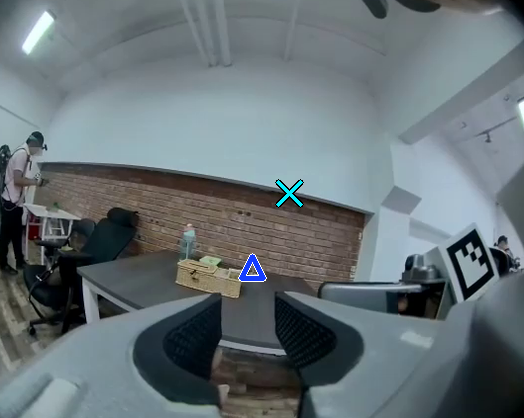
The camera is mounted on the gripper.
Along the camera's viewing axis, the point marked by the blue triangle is 117.1 cm out.
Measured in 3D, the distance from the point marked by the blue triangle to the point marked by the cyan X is 66.9 cm.
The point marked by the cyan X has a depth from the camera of 119.7 cm.
